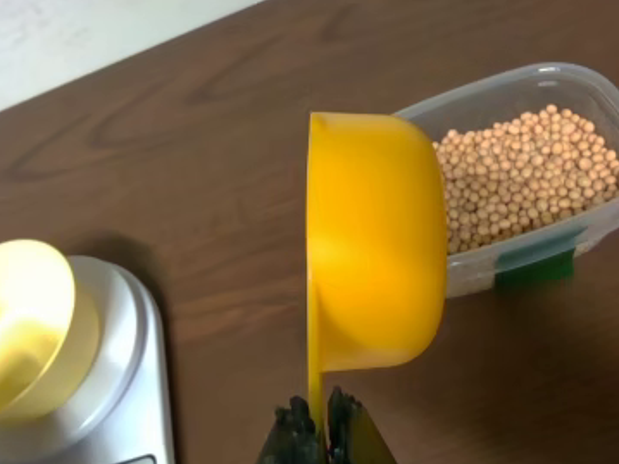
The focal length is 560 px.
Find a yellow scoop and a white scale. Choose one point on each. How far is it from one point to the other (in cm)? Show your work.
Yellow scoop: at (375, 250), depth ~ 9.5 cm
White scale: at (88, 457), depth ~ 33.3 cm
Gap in the image plane ~ 18.7 cm
Depth gap = 33.3 - 9.5 = 23.8 cm
Total distance = sqrt(gap in the image plane**2 + depth gap**2) = sqrt(18.7**2 + 23.8**2) = 30.3 cm
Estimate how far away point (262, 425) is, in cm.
33.9
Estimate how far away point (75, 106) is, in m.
0.570
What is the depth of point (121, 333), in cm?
35.6
